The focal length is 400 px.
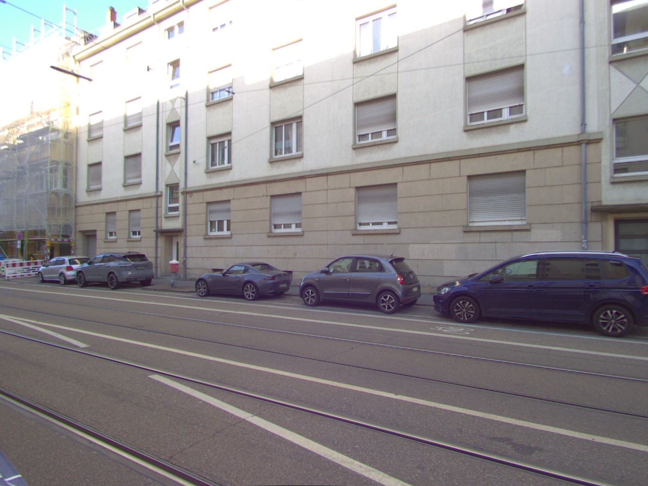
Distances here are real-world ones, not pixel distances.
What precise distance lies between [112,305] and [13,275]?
799 inches

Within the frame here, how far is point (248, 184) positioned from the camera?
1832 cm

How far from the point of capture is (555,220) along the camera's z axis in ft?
40.2

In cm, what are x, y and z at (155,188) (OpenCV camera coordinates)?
(-945, -294, 2211)

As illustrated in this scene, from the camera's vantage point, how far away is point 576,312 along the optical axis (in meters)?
8.55

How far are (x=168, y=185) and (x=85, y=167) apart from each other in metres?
8.77

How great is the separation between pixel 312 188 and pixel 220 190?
5340 millimetres

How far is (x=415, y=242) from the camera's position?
14.4 meters

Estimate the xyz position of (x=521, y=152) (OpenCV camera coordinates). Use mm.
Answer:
(6017, -2699, 12748)

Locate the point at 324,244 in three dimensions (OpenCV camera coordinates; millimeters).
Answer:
(12, 66, 16265)

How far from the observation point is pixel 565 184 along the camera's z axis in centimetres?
1217

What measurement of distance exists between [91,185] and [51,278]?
7895mm

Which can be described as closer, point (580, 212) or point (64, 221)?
point (580, 212)

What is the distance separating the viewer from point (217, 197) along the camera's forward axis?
19447 mm

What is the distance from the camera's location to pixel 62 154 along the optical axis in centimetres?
2558

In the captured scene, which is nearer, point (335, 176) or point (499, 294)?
point (499, 294)

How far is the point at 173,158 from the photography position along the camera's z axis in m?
21.4

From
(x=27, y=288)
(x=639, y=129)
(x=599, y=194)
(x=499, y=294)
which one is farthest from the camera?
(x=27, y=288)

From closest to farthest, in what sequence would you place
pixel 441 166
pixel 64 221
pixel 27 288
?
1. pixel 441 166
2. pixel 27 288
3. pixel 64 221

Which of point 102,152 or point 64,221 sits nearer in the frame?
point 102,152

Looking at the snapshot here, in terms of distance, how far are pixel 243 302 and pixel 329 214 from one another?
16.4 ft

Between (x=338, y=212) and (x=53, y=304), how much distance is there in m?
10.1

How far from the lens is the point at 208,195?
19790 millimetres
